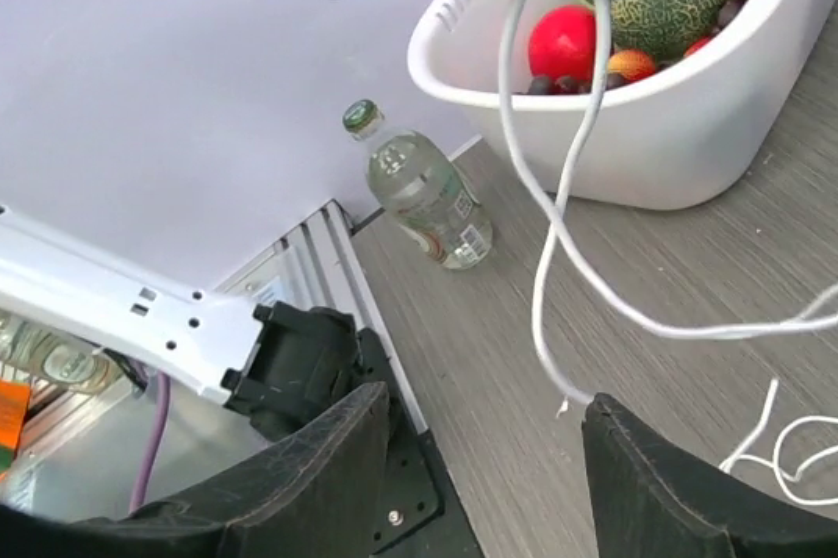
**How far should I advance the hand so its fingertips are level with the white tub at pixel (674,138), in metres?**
approx. 0.262 m

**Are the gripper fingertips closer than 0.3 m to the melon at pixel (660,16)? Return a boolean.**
false

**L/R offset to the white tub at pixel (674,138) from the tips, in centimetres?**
11.6 cm to the right

